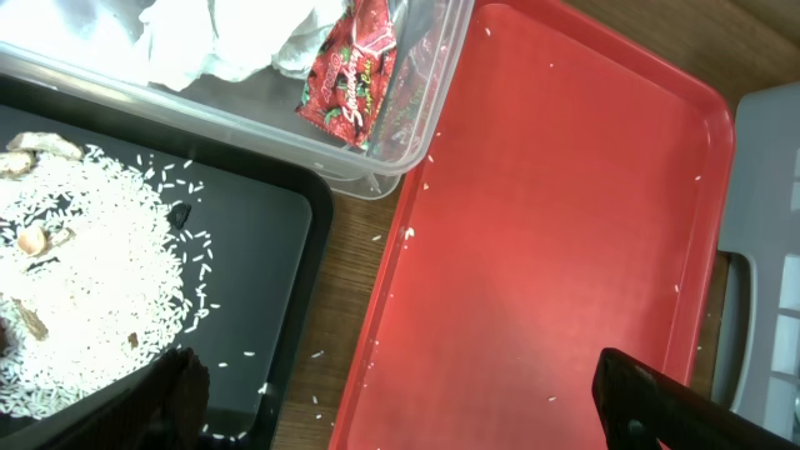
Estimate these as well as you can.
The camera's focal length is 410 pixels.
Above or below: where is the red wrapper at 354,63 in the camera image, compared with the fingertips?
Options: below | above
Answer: above
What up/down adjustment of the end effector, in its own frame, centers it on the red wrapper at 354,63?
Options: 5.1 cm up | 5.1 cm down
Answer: 5.1 cm up
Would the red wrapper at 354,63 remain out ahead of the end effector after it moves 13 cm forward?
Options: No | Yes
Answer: Yes
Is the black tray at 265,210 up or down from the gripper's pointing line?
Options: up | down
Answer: down
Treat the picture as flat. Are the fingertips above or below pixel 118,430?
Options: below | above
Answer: above
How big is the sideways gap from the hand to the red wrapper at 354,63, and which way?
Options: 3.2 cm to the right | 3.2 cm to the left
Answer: 3.2 cm to the left
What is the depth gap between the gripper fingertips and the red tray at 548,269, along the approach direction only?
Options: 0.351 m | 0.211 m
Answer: 0.211 m
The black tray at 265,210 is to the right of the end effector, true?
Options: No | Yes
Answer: No
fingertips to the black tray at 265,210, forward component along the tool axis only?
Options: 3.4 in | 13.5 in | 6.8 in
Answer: 6.8 in
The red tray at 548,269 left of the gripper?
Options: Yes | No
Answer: No
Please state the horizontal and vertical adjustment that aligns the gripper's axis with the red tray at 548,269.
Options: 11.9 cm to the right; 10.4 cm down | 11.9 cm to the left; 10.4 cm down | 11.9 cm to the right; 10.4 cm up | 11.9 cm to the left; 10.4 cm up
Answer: 11.9 cm to the right; 10.4 cm down
